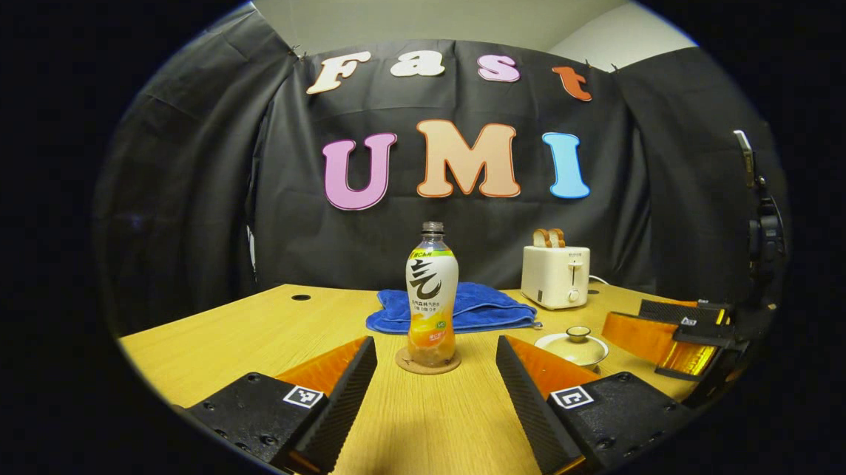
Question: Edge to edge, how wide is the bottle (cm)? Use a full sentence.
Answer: A gripper closing on the bottle needs an opening of about 5.0 cm.

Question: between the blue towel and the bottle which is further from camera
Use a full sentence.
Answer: Of the blue towel and the bottle, the camera is farther from the blue towel.

